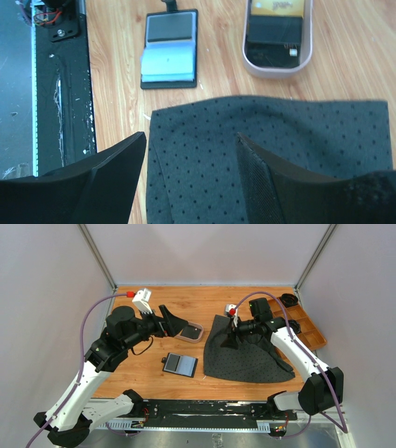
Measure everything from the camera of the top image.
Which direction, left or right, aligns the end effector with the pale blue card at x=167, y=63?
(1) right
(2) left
(2) left
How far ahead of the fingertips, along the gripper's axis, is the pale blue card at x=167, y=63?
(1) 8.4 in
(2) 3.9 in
(1) 8.4 in
